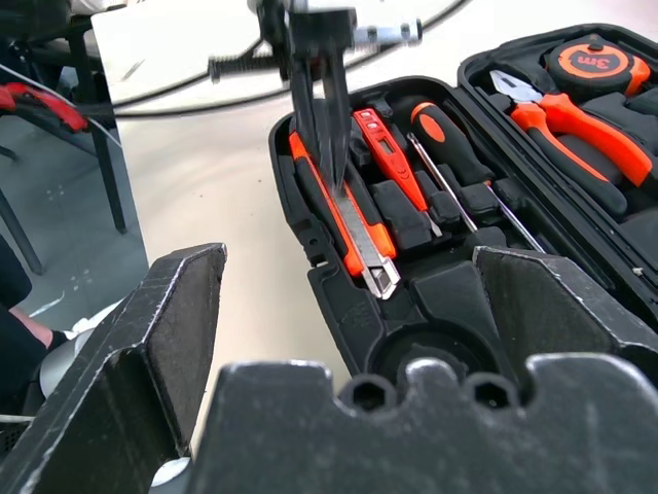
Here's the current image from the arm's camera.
(1) What is the depth value of the orange-and-black utility knife at 350,222? Tell me briefly.
Solution: Maybe 23.3 centimeters.
(2) Estimate the camera's range to the slim red screwdriver at 390,156. Tell me briefly.
Solution: Approximately 26.6 centimeters.
(3) Camera-to-pixel 585,244 range? Tell me briefly.
Solution: Somewhere near 20.9 centimeters.
(4) distance from pixel 610,316 to the orange-and-black utility knife at 350,222? Tell me briefly.
Solution: Looks like 17.4 centimeters.
(5) From the camera's point of view, which is nearer: pixel 168,230 or pixel 338,342? Tell me briefly.
Solution: Closer: pixel 338,342
(6) Could you estimate how far pixel 413,322 is from the camera? Tell me briefly.
Solution: It's roughly 20.5 centimeters from the lens.
